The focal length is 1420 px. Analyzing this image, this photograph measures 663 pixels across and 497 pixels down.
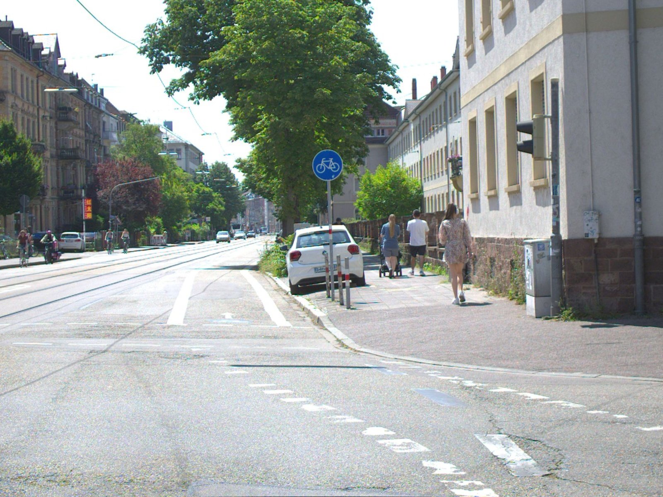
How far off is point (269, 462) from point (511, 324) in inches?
427

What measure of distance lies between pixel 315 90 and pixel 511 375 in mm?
32595

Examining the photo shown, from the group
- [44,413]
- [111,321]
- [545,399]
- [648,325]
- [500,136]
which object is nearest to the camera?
[44,413]

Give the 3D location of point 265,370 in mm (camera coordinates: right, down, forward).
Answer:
(-707, 1296, 15237)

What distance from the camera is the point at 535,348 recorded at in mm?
17247

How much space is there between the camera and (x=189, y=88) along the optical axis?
60.9 meters

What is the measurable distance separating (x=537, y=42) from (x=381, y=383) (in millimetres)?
10221

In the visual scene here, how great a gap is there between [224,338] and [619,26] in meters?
6.81

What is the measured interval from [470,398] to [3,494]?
5.55m

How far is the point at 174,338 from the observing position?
19194 mm

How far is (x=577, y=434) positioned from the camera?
33.4 ft

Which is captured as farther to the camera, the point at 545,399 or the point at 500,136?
the point at 500,136

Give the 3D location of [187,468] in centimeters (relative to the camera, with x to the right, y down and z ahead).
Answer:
(-90, 136, 887)

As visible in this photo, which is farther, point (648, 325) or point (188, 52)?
point (188, 52)

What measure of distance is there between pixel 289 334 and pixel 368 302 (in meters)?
5.34

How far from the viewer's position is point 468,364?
16286 mm

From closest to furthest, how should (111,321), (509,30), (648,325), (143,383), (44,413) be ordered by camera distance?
(44,413) < (143,383) < (648,325) < (111,321) < (509,30)

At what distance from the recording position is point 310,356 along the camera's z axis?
675 inches

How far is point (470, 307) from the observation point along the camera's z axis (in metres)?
23.3

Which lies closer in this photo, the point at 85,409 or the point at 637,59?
the point at 85,409

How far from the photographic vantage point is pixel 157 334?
65.8 ft

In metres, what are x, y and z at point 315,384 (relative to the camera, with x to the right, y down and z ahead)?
(-0.15, 1.28, 13.45)

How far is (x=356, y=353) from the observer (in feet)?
57.7
